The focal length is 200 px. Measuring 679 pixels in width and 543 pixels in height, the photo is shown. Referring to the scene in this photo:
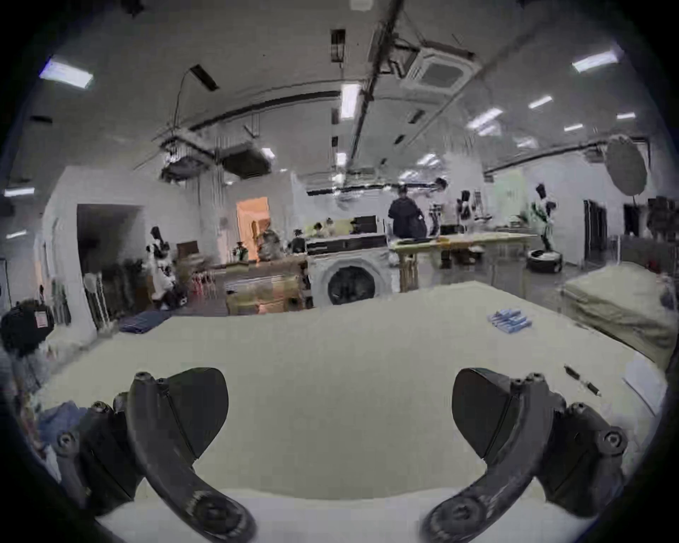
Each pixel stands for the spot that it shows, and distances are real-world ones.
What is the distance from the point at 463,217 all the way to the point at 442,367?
4.350 meters

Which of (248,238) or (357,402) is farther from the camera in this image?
(248,238)

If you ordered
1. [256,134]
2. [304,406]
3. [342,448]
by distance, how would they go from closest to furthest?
[342,448] → [304,406] → [256,134]

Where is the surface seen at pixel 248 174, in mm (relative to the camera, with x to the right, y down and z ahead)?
(-2912, -3122, 5567)

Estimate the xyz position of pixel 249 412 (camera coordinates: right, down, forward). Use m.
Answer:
(-0.193, 0.302, 0.336)

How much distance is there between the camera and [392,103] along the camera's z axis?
17.074ft

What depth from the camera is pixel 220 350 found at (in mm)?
588

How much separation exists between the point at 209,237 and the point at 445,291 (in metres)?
6.477

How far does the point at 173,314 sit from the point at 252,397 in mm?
3553

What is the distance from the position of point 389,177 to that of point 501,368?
9270 mm

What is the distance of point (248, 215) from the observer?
20.256ft

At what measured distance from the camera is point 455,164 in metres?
5.298

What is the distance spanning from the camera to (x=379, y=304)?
0.876 metres

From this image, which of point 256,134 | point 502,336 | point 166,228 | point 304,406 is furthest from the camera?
point 256,134

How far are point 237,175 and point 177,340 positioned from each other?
6.414 metres

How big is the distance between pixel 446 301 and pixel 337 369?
0.573 metres

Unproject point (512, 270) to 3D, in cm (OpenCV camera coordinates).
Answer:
(323.2, -1.8, 285.5)

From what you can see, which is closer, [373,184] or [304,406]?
[304,406]

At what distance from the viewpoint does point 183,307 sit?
3023 mm

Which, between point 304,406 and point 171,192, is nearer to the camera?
point 304,406

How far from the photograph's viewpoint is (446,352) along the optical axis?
1.526 feet

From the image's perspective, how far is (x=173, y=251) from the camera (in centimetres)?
419.7

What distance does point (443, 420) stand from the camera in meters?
0.267
